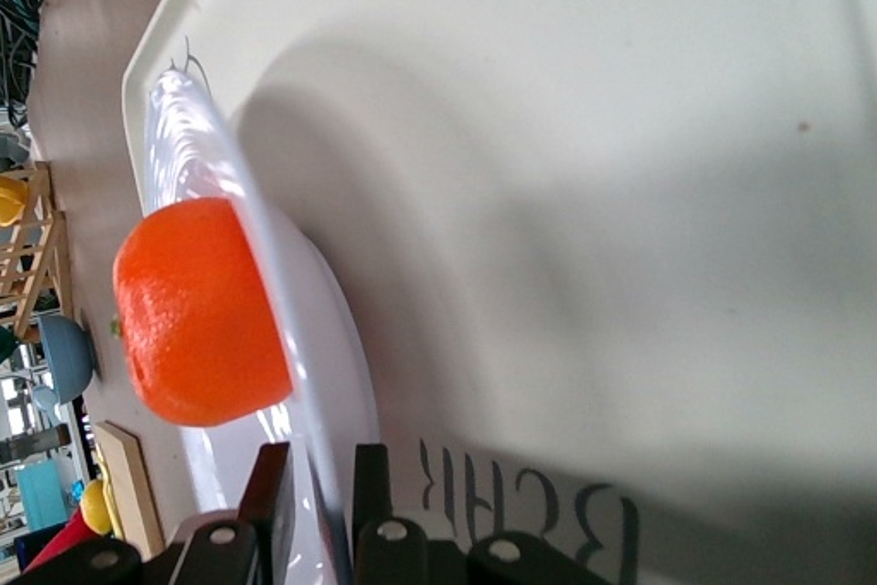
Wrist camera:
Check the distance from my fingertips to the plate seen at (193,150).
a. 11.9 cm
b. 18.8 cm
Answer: a. 11.9 cm
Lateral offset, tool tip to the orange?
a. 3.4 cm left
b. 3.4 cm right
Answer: a. 3.4 cm left
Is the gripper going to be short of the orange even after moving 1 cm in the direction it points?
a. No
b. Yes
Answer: b. Yes
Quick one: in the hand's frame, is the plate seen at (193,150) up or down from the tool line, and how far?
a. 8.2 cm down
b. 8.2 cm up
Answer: b. 8.2 cm up
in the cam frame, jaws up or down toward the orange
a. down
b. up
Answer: b. up
